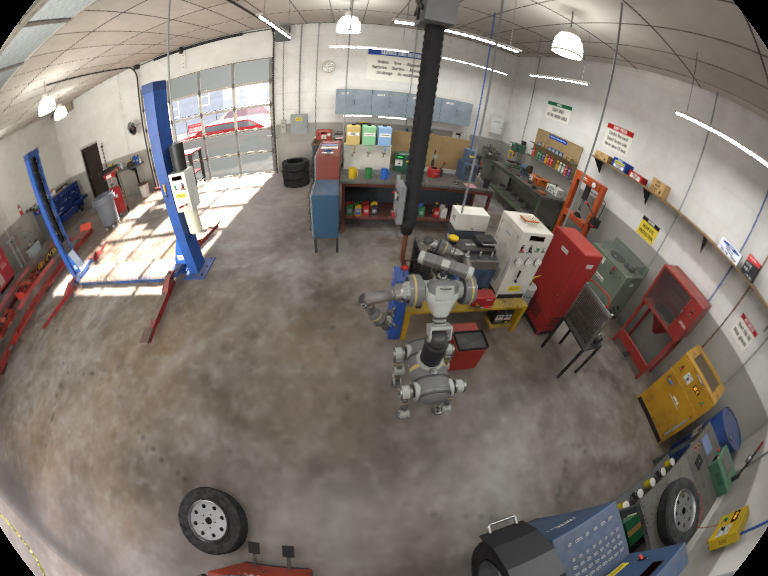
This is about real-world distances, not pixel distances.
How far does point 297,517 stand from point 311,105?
705.0 cm

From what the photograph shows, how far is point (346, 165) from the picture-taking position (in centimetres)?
389.6

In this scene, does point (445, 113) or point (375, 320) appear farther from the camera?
point (445, 113)

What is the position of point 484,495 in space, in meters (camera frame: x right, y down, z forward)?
(0.785, 1.621, 1.596)

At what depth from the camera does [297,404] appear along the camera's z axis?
2095mm

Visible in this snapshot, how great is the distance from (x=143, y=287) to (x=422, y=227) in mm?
4530

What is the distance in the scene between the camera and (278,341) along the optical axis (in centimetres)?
255.4

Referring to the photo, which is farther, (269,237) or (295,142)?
(295,142)

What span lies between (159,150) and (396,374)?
3.325m

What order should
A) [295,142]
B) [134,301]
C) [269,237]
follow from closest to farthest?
[134,301] < [269,237] < [295,142]

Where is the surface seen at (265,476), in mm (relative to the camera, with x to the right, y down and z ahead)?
(-900, 1431, 1589)

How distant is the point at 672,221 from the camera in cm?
209.0

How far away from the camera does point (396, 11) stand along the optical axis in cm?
301.4

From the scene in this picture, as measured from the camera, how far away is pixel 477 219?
259.8cm

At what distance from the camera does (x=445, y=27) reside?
127.8 cm

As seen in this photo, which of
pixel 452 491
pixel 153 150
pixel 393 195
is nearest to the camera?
pixel 452 491

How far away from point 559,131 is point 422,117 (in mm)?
4410

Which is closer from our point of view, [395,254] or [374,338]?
[374,338]

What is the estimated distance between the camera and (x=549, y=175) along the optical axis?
4.641 m

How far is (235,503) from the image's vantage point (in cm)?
129.3

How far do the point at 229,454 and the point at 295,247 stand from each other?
9.334 feet

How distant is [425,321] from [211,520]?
2.809 meters

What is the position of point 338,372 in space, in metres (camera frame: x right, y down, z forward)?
(-0.414, 0.769, 2.379)
